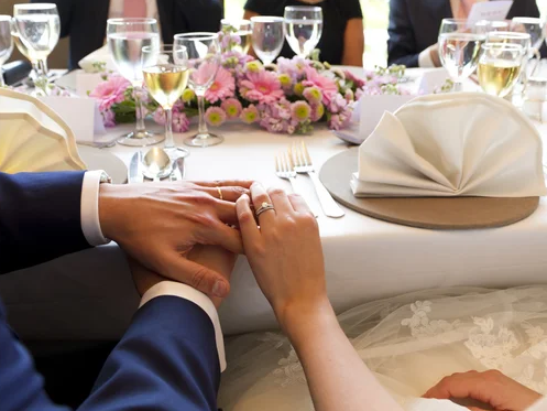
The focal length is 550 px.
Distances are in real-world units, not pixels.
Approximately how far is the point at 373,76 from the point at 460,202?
0.57m

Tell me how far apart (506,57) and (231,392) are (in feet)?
2.77

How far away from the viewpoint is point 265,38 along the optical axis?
146 cm

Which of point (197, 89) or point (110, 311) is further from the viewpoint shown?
point (197, 89)

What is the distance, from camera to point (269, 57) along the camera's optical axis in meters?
1.50

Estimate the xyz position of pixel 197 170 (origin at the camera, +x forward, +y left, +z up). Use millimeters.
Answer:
(978, 134, 62)

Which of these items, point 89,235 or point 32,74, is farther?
point 32,74

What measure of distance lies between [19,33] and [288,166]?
2.32ft

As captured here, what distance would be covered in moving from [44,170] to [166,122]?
11.2 inches

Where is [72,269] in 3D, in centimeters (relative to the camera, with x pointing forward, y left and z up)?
(76, 27, -9)

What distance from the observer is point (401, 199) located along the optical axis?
0.86 meters

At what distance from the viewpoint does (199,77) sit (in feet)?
3.37

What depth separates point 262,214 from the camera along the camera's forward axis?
0.74 m

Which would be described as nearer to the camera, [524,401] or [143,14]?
[524,401]

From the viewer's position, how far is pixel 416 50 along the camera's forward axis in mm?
2665

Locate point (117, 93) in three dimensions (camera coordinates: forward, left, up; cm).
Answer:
(124, 35, 25)

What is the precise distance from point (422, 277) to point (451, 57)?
57cm

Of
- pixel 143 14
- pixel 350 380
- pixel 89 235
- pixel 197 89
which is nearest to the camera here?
pixel 350 380

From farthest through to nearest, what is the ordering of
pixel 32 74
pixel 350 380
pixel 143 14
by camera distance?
pixel 143 14 > pixel 32 74 > pixel 350 380

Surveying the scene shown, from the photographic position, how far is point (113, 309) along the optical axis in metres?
0.81

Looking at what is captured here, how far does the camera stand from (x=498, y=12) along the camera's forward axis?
1.65 m

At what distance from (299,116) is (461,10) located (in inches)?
74.2

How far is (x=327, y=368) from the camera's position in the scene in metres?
0.63
